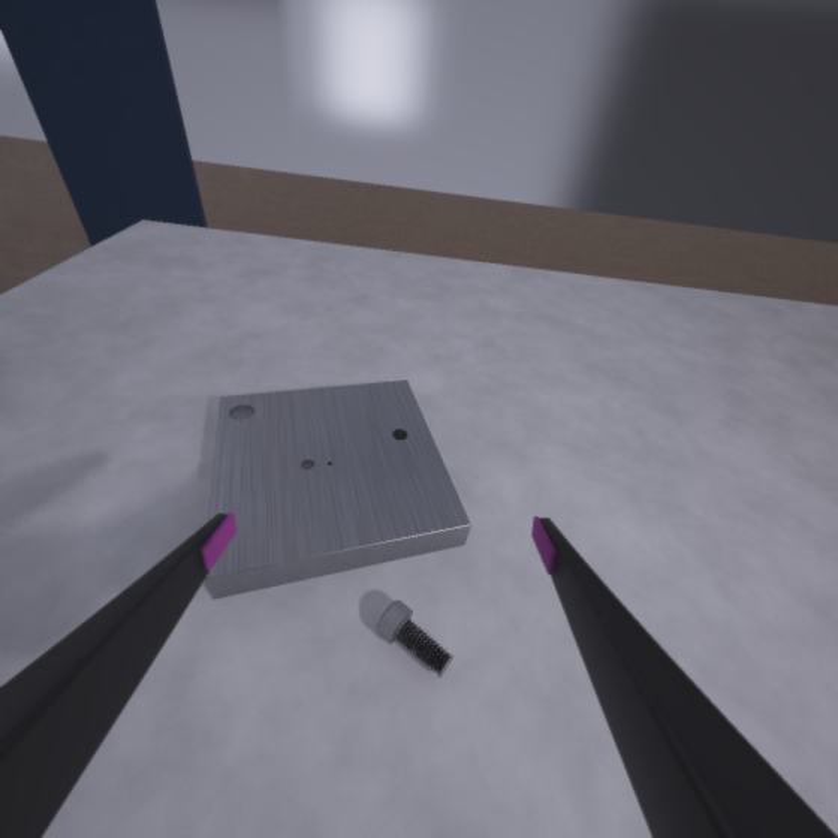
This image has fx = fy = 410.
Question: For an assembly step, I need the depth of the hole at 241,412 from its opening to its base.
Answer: roughly 0.5 cm

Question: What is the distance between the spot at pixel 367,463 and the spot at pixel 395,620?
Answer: roughly 13.1 cm

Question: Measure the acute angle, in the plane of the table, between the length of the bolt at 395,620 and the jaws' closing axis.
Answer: roughly 37°

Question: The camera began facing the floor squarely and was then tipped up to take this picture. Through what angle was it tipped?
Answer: roughly 49°

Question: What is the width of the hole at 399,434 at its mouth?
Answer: roughly 1.5 cm

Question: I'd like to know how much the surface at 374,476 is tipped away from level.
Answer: roughly 0°

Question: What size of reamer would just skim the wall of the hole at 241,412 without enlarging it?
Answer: roughly 2.3 cm

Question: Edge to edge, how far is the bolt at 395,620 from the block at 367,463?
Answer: roughly 3.7 cm

